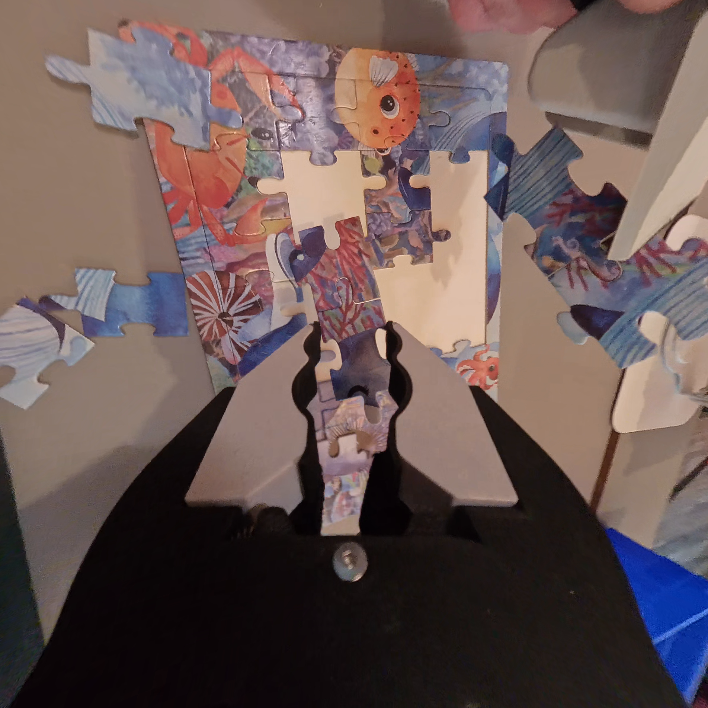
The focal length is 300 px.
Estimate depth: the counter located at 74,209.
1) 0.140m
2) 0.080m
1

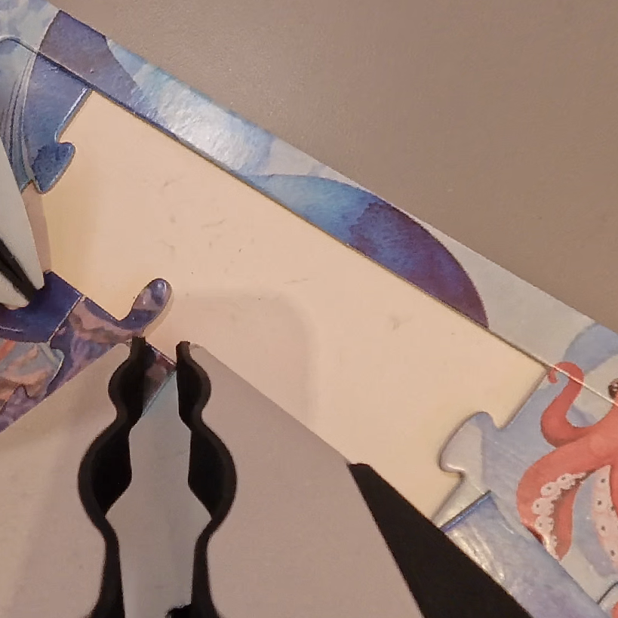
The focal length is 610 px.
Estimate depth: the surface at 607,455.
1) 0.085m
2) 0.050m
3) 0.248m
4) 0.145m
4

